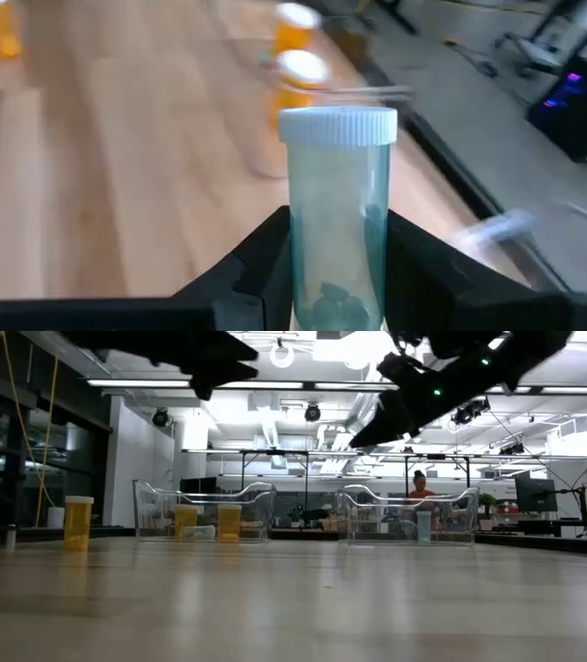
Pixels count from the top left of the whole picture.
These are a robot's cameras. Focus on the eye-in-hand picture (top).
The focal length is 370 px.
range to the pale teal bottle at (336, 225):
8.7 cm
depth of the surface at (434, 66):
265.1 cm
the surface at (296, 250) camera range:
9.3 cm
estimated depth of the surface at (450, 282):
6.2 cm
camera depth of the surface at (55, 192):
26.3 cm
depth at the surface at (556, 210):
190.7 cm
